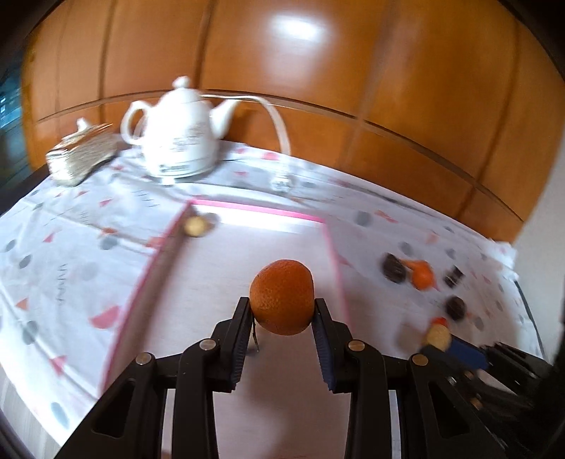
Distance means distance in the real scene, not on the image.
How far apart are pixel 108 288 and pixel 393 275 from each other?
350 mm

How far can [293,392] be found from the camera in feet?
0.48

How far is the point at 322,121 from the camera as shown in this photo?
1.346 ft

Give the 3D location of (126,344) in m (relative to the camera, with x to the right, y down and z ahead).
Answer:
(-0.124, 0.080, 0.130)

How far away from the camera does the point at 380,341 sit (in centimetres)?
19.9

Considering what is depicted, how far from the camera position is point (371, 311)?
8.93 inches

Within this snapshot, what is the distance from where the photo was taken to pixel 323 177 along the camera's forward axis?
0.46 meters

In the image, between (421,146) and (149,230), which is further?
(421,146)

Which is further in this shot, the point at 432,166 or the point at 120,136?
the point at 120,136

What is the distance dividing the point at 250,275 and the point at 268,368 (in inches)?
3.97

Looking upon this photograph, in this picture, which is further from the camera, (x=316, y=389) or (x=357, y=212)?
(x=357, y=212)

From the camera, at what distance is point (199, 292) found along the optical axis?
0.20 meters

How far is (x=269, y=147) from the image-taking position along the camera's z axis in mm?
465

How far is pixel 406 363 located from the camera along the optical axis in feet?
0.22

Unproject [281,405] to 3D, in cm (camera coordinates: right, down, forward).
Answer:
(0.1, 12.5, 13.7)

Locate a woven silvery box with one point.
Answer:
(81, 155)

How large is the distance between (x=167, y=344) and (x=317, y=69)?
51.2 cm

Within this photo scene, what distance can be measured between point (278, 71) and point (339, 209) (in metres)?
0.32
